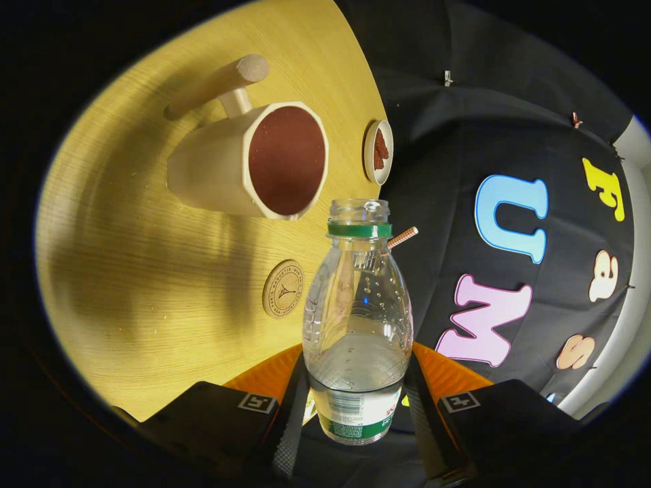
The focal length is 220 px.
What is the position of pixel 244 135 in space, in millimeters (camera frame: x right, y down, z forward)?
(-35, -51, 78)

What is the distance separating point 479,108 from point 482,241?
2.248ft

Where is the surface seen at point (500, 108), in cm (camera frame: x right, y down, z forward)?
(70.6, -70.4, 54.7)

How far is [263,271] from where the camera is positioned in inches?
10.23

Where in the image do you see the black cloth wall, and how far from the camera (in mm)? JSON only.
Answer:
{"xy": [496, 135], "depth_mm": 592}

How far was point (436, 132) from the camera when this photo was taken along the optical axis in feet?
2.315

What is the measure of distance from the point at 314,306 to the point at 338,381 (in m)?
0.048

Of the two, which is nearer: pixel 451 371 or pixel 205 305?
pixel 451 371

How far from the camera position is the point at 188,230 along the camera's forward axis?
0.163 meters

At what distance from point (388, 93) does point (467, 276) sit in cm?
91.0

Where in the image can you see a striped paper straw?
[403,237]

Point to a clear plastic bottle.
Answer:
[357, 318]

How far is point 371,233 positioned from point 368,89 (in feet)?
2.176

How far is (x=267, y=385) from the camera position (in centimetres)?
8.4

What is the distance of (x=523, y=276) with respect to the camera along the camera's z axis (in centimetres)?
49.7

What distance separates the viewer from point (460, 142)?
0.656 m

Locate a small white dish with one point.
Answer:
(378, 152)

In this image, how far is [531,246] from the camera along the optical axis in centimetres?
50.0

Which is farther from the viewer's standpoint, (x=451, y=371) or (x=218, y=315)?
(x=218, y=315)

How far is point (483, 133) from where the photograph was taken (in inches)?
24.32

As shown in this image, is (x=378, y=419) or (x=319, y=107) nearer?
(x=378, y=419)

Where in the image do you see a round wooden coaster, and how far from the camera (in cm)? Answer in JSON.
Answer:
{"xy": [283, 289], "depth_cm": 29.6}

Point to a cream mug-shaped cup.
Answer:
[252,163]
